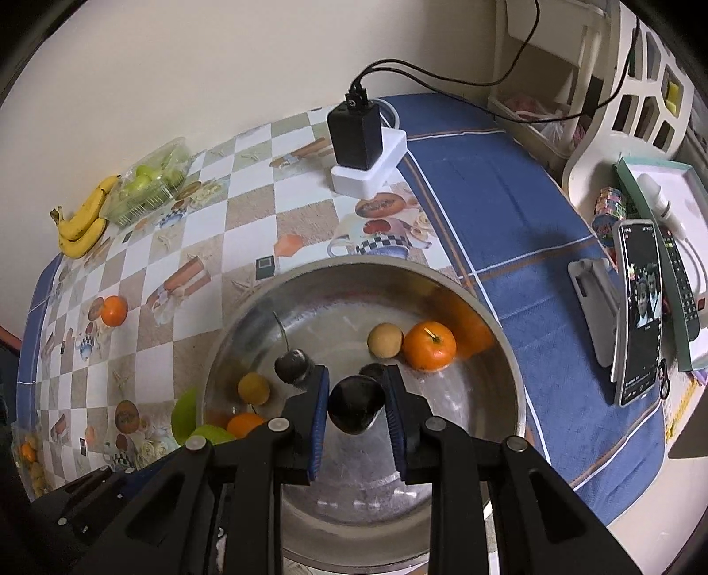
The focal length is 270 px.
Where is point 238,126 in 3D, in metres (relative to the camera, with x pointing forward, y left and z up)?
(0.383, 0.208, 0.322)

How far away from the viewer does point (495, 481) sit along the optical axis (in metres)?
0.06

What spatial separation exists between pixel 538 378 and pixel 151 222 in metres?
0.53

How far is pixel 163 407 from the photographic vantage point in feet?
0.69

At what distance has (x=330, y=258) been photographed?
0.21m

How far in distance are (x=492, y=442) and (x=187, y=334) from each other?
271 millimetres

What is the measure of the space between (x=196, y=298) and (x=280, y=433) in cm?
23.6

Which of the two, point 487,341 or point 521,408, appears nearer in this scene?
point 521,408

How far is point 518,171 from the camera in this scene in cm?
27.7

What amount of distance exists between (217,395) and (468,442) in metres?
0.19

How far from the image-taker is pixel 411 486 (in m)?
0.16

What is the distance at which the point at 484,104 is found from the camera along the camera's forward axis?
405mm

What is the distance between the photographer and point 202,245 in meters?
0.29

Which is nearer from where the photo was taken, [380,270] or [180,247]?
[380,270]

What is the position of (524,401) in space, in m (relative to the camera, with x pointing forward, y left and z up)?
(0.146, -0.114, -0.065)

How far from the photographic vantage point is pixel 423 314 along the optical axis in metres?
0.21

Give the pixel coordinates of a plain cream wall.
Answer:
(221, 66)
